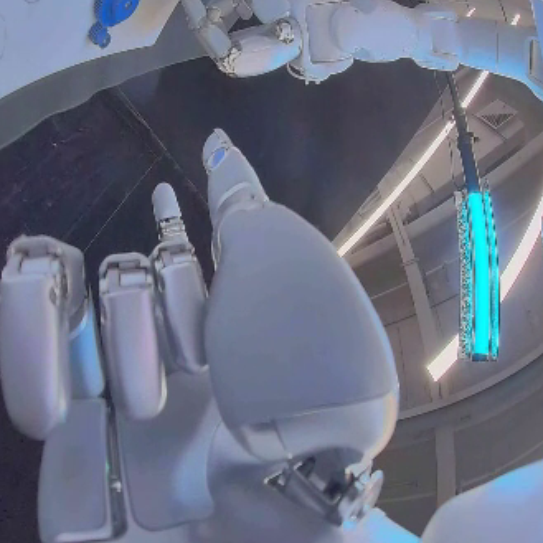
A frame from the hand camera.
Tell me the distance from the viewpoint to the spot at 154,37. Answer in a sentence. -> The depth of the spot at 154,37 is 24.5 centimetres.
Is the distance from the camera to the spot at 122,175 greater than the distance to the spot at 47,195? Write 1 for yes and 0 for no. -> 1
How far does the camera sit from the spot at 126,96? Answer in a sentence. -> The spot at 126,96 sits 66.8 centimetres from the camera.
How far does the camera sit from the spot at 124,111? Answer in a sentence. -> From the viewpoint of this photo, the spot at 124,111 is 67.9 centimetres away.
Is the spot at 101,71 in front of the spot at 118,210, as seen from the camera? Write 1 for yes and 0 for no. -> 1
Determine the distance from the spot at 124,111 to the spot at 47,195. Answer in a sentence. -> The spot at 47,195 lies at a distance from the spot at 124,111 of about 44.8 centimetres.
Estimate how far the spot at 154,37 lies from the spot at 126,96 in the physical scene. Answer in a sentence. -> The 3D distance between the spot at 126,96 and the spot at 154,37 comes to 64.8 centimetres.
